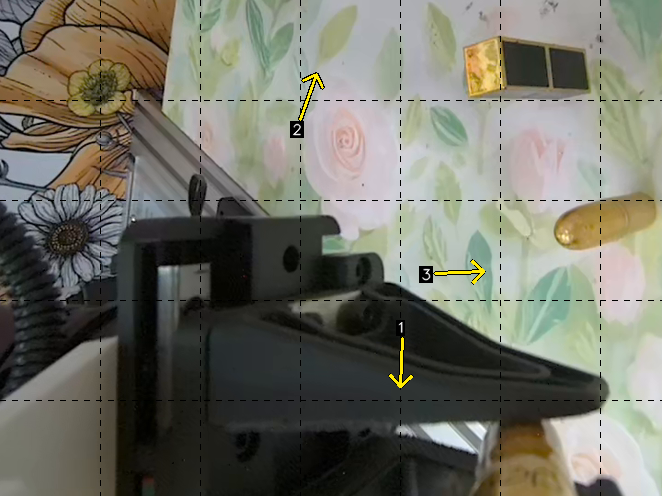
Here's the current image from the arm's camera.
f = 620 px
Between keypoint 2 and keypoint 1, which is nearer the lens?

That's keypoint 1.

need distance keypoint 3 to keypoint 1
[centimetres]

It's about 26.6 cm.

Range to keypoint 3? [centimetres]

Approximately 38.8 cm.

